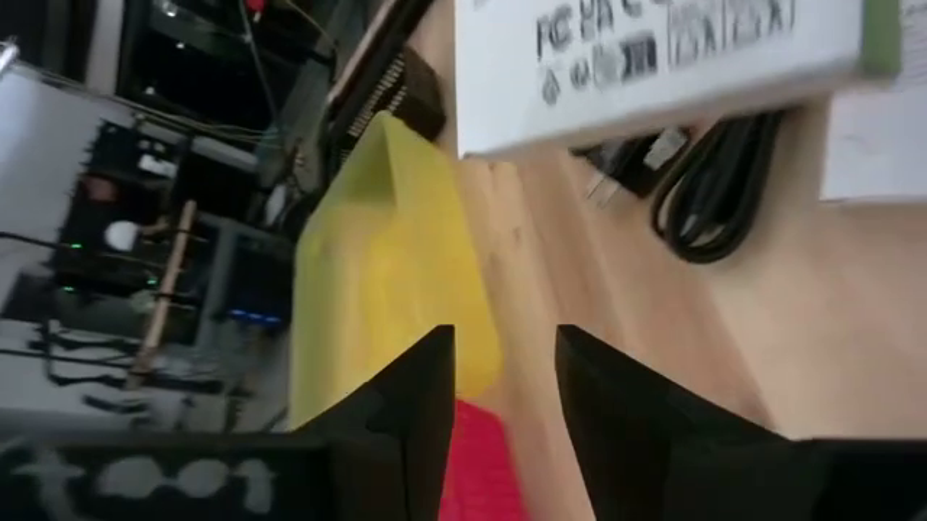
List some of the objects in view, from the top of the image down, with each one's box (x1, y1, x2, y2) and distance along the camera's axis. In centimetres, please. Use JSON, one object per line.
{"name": "white cardboard box", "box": [456, 0, 901, 156], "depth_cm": 9.0}
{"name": "white paper", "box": [821, 0, 927, 203], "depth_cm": 15.0}
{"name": "black electronic device", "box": [323, 46, 446, 177], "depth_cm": 42.2}
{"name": "black coiled cable", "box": [652, 111, 784, 265], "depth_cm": 18.7}
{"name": "yellow plastic bin", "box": [290, 113, 501, 428], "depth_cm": 46.5}
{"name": "black electronic device", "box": [84, 120, 190, 181], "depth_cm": 358.8}
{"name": "black power adapter", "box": [571, 127, 691, 206], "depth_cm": 22.3}
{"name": "black electronic device", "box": [171, 153, 261, 221], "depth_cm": 402.0}
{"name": "black electronic device", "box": [48, 178, 169, 297], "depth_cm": 319.0}
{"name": "wooden stick", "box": [126, 201, 197, 391], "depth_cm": 299.4}
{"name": "black electronic device", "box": [222, 239, 295, 329], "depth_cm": 334.6}
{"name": "red object", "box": [440, 401, 529, 521], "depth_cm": 23.6}

